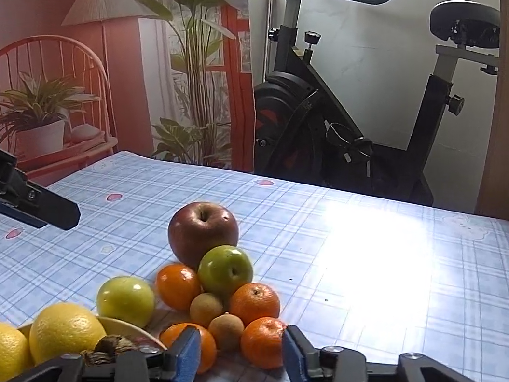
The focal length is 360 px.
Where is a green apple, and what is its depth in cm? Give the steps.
Position in the image: (124, 297)
Opposite edges: (98, 290), (154, 306)
Span in pixels = sqrt((154 - 98)**2 + (306 - 290)**2) = 58 px
Actual span ~ 4.6 cm
Distance from the camera = focal length * actual span / span in pixels = 360 * 4.6 / 58 = 28.6 cm
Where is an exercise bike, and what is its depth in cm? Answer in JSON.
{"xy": [307, 136], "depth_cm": 118.9}
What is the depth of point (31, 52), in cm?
73.2
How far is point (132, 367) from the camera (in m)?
0.085
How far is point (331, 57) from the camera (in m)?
1.294
